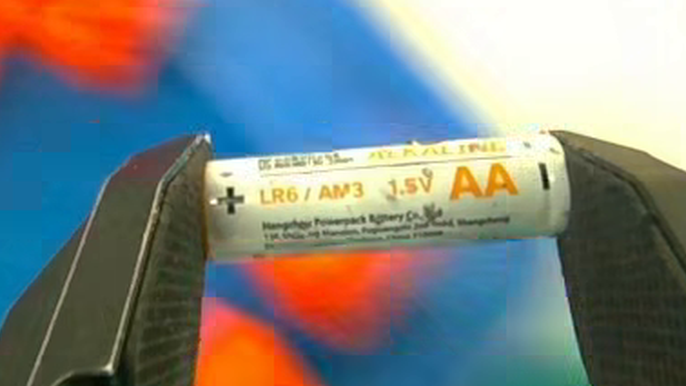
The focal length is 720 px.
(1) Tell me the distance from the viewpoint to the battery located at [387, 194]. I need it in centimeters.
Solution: Somewhere near 9 centimeters.
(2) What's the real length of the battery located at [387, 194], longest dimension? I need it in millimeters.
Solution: Around 46 millimeters, longest side.
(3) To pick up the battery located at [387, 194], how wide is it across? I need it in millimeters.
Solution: Around 13 millimeters, I'd say.
